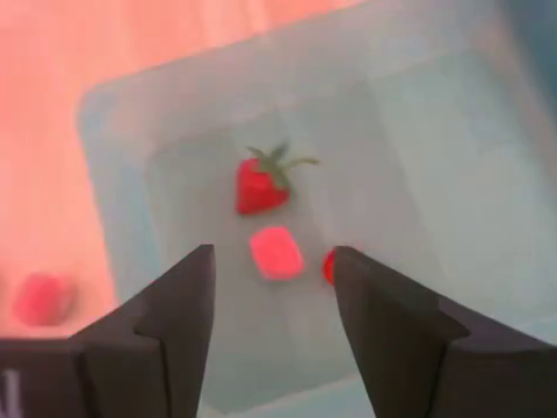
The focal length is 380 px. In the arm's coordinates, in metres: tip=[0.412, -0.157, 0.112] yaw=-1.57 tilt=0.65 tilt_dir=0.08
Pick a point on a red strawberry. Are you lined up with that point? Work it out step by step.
Red strawberry: pixel (263, 186)
Where the gripper would land if lowered straight down: (263, 296)
Offset right in the picture ≈ 0.001 m
Offset up in the picture ≈ 0.057 m
Picture right, in the arm's axes = (cos(yaw), sin(yaw)) = (cos(-1.57), sin(-1.57)) = (0.001, -1.000)
Picture up, in the arm's axes = (-sin(yaw), cos(yaw)) = (1.000, 0.001)
Move = offset right * picture right + offset up * picture up = 0.001 * (0.001, -1.000) + 0.057 * (1.000, 0.001) = (0.057, -0.001) m
Goal = tip + move = (0.412, -0.157) + (0.057, -0.001) = (0.469, -0.158) m
Distance to move = sqrt(0.057^2 + (-0.001)^2) = 0.057 m
Lined up (within 0.02 m)? 0.057 >= 0.02, so no
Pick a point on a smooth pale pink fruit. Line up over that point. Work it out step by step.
Smooth pale pink fruit: pixel (276, 254)
Where the gripper would land if lowered straight down: (263, 296)
Offset right in the picture ≈ 0.007 m
Offset up in the picture ≈ 0.020 m
Picture right, in the arm's axes = (cos(yaw), sin(yaw)) = (cos(-1.57), sin(-1.57)) = (0.001, -1.000)
Picture up, in the arm's axes = (-sin(yaw), cos(yaw)) = (1.000, 0.001)
Move = offset right * picture right + offset up * picture up = 0.007 * (0.001, -1.000) + 0.020 * (1.000, 0.001) = (0.020, -0.007) m
Goal = tip + move = (0.412, -0.157) + (0.020, -0.007) = (0.432, -0.164) m
Distance to move = sqrt(0.020^2 + (-0.007)^2) = 0.021 m
Lined up to begin with (within 0.02 m)? 0.021 >= 0.02, so no
